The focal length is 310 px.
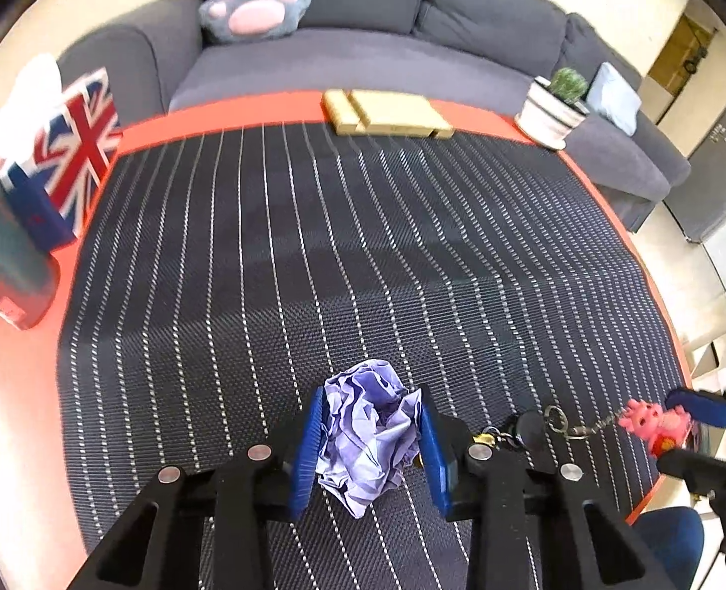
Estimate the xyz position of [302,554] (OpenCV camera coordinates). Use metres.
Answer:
(-0.030, 0.123, 0.107)

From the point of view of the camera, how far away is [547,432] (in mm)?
158

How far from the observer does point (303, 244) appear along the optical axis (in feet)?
0.636

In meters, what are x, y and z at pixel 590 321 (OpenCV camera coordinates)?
(0.195, 0.019, 0.211)

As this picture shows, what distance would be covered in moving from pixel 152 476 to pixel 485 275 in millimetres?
238

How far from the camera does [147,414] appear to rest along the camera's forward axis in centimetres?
12.4

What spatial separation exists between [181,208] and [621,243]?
481 millimetres

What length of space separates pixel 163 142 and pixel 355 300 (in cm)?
25.8

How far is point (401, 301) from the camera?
17.9 centimetres

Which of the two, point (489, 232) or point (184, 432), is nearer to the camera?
point (184, 432)

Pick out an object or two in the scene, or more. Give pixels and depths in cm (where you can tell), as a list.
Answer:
- key ring (556,421)
- toy (654,423)
- dark striped mat (317,261): 18.9 cm
- crumpled purple paper ball (369,433): 9.2 cm
- black round fob (531,428): 15.0 cm

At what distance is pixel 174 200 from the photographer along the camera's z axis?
196 millimetres

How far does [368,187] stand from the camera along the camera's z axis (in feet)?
0.759

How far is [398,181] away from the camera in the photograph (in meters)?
0.242

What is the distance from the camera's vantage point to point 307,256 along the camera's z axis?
0.189m

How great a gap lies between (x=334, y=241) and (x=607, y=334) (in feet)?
0.806

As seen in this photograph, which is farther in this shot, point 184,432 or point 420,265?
point 420,265

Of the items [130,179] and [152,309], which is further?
[130,179]
